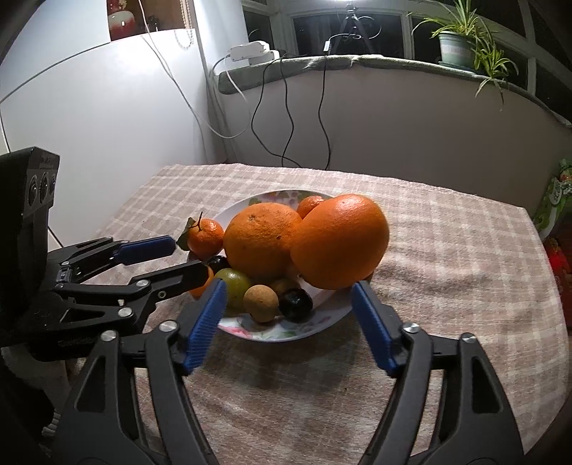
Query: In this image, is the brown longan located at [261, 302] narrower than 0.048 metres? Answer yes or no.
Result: Yes.
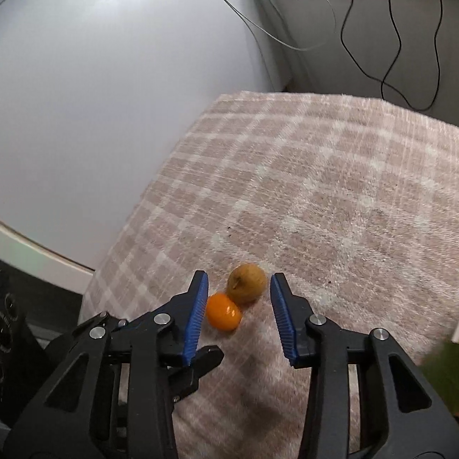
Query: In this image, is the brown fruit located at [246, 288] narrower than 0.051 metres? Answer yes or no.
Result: Yes.
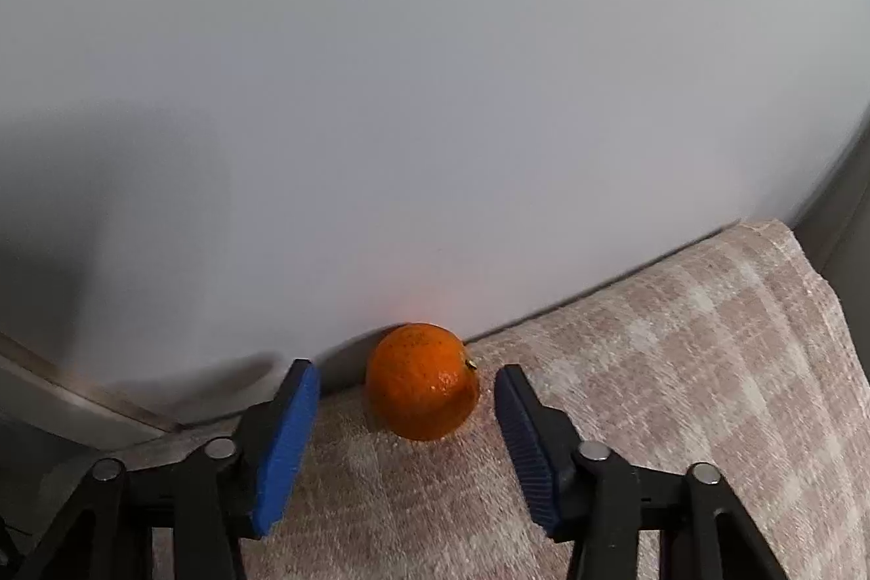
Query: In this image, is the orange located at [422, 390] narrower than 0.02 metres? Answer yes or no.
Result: No.
